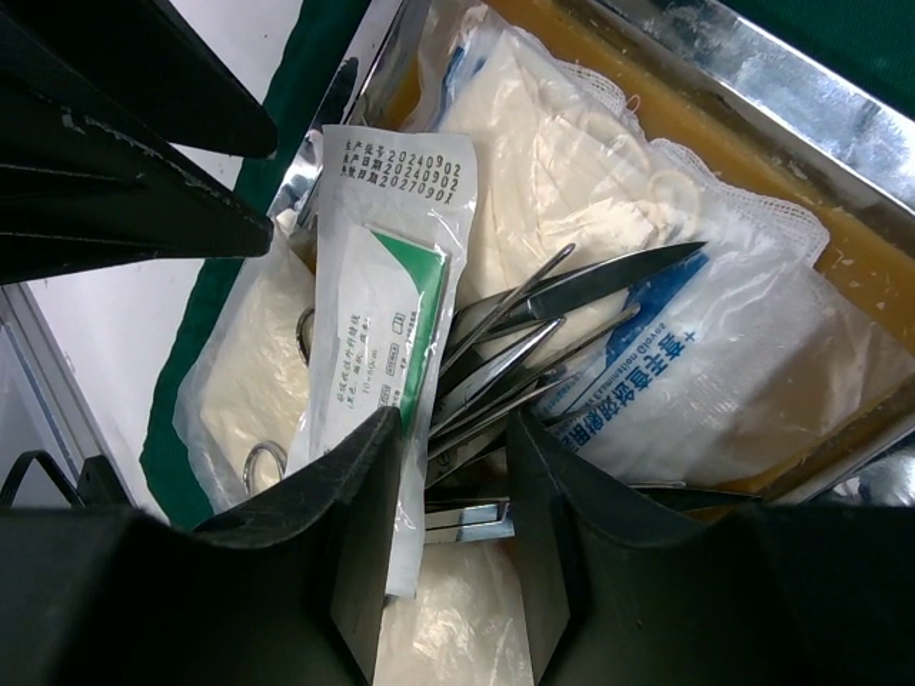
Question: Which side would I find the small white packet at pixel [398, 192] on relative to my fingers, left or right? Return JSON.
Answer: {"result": "left"}

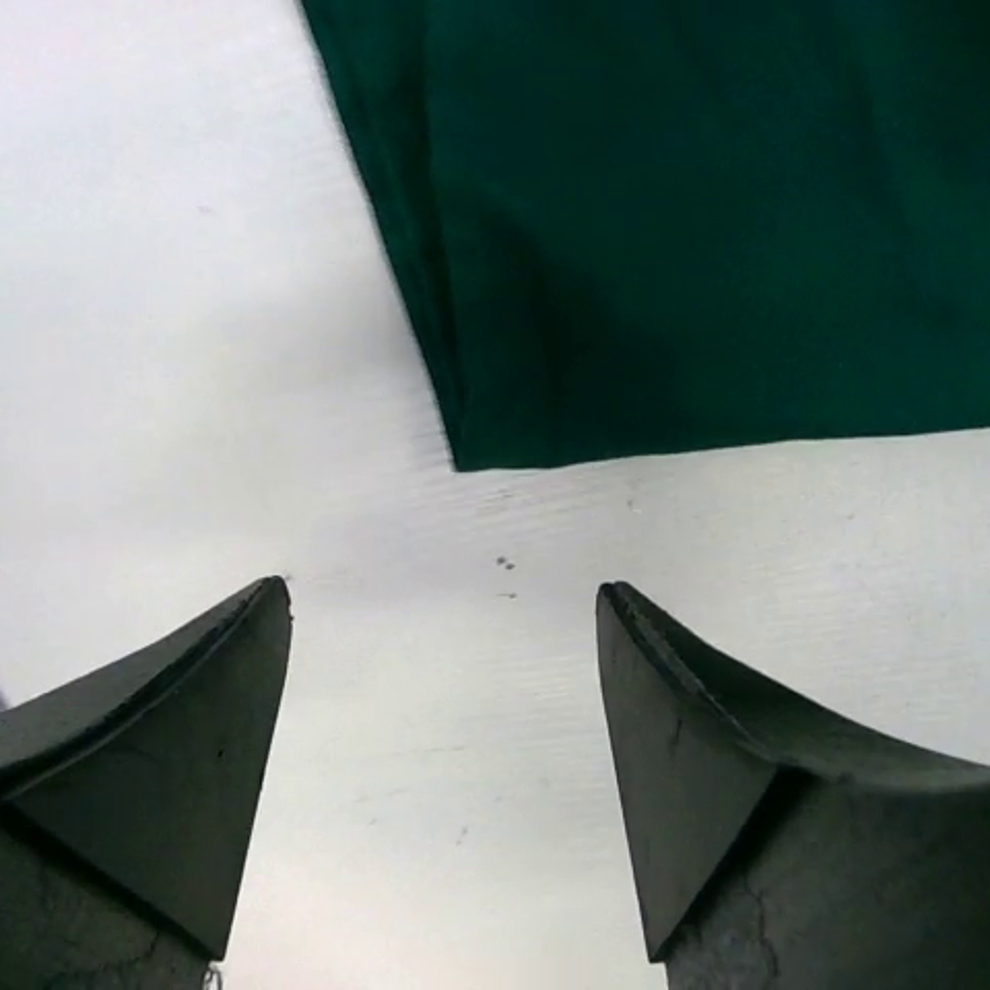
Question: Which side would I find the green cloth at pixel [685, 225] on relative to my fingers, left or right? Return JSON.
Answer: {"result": "right"}

